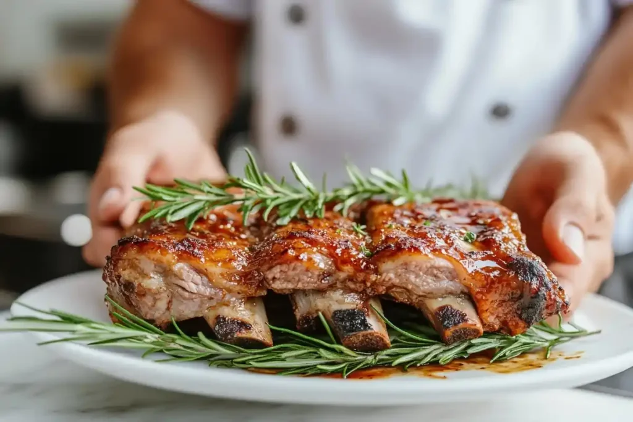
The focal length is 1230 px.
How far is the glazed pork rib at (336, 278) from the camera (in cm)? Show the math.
Edges: (105, 287), (553, 275)
Real span ~ 26.2 cm
Span in the image = sqrt((553 - 105)**2 + (287 - 275)**2) = 448 px
Depth = focal length * real span / span in the image = 1230 * 26.2 / 448 = 71.9 cm
